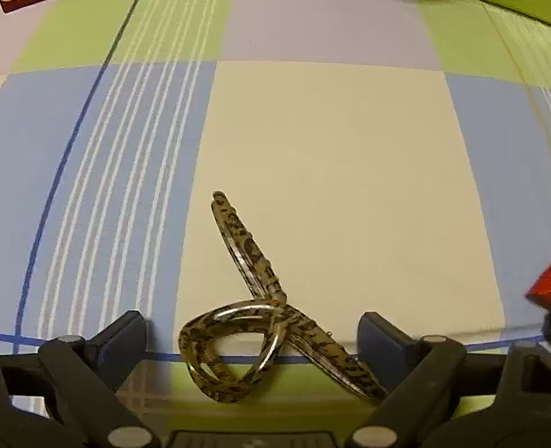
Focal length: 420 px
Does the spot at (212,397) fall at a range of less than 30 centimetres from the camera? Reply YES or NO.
YES.
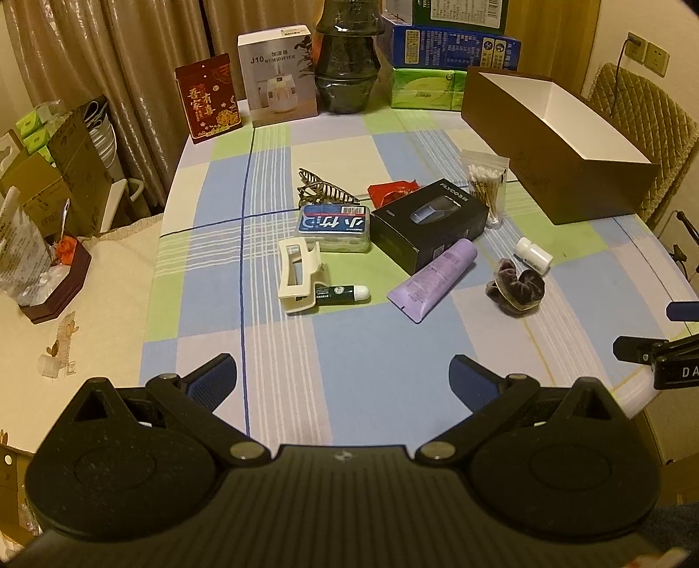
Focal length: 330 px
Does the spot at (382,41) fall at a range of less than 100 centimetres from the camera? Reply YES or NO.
YES.
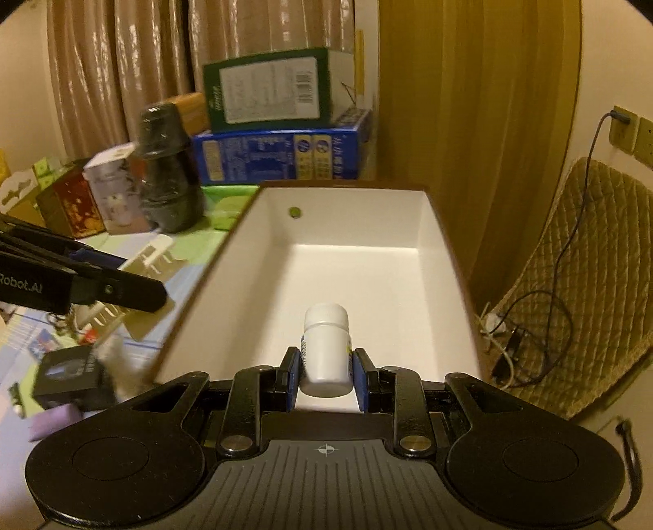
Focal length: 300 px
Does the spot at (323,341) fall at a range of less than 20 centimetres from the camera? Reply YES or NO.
YES.
